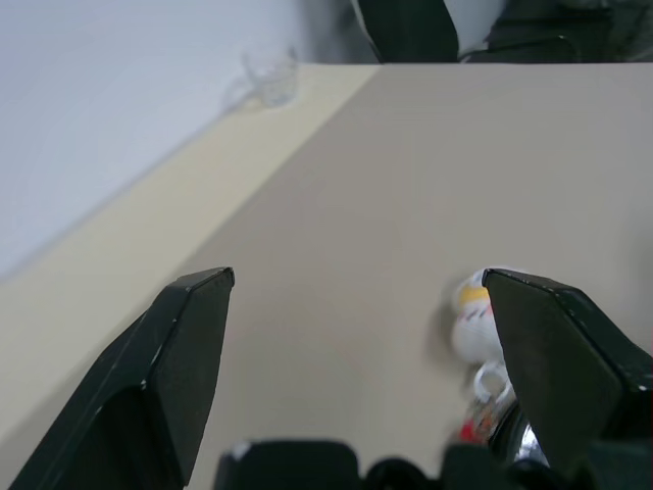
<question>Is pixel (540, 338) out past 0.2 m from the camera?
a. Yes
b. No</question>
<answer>b</answer>
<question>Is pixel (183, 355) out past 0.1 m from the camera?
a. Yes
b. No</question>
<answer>b</answer>
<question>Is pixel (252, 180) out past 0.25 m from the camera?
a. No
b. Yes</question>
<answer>b</answer>
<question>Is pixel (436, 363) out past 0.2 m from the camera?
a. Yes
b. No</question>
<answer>a</answer>
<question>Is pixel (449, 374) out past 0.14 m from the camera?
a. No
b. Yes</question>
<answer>b</answer>
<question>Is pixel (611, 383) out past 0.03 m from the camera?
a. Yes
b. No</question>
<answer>a</answer>
